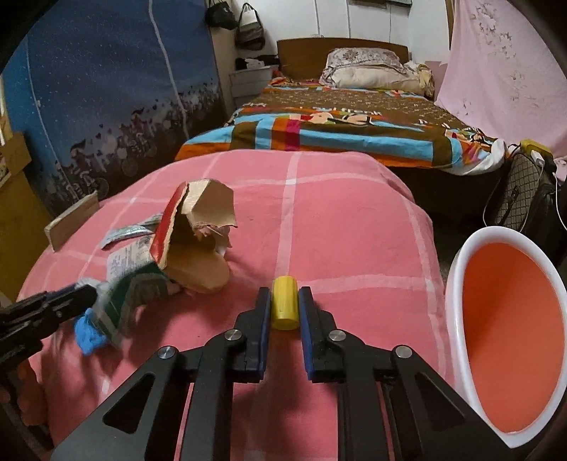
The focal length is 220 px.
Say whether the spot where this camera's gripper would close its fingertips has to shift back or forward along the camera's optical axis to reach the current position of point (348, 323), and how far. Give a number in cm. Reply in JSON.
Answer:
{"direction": "back", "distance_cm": 2.1}

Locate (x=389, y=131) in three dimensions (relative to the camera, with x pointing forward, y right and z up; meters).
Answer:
(0.521, 0.311, 0.305)

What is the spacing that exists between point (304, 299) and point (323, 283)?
25 mm

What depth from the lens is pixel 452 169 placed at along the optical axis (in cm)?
47.8

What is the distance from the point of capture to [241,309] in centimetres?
12.2

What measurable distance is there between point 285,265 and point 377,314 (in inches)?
2.60

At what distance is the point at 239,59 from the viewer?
67.49 inches

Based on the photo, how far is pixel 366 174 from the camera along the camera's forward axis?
0.633ft

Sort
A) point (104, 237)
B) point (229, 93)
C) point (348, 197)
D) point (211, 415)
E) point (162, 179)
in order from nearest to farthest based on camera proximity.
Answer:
1. point (211, 415)
2. point (348, 197)
3. point (104, 237)
4. point (162, 179)
5. point (229, 93)

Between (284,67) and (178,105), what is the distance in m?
1.46

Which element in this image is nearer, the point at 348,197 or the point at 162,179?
the point at 348,197

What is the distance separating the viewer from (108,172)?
65.8 cm

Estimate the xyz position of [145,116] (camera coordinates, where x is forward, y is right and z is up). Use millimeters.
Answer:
(784, -658, 580)

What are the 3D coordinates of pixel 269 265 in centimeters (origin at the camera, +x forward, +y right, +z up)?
(14.3, -0.8, -1.9)

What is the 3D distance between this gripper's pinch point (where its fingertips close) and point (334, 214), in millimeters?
74

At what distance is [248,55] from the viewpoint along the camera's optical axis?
1.76 meters

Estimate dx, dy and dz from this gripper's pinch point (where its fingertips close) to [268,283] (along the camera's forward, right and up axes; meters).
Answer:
(0.005, -0.009, 0.007)

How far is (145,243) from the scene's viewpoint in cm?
15.6

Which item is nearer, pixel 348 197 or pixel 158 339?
pixel 158 339

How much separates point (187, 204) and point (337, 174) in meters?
0.14

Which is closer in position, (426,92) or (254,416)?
(254,416)

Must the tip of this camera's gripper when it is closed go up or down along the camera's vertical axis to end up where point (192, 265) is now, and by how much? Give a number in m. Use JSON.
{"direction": "up", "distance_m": 0.022}

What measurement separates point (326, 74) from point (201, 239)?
6.890 ft

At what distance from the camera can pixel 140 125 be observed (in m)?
0.77

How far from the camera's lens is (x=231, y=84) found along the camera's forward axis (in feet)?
5.65

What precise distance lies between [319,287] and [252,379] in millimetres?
73

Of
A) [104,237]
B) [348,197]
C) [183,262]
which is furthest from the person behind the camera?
[104,237]
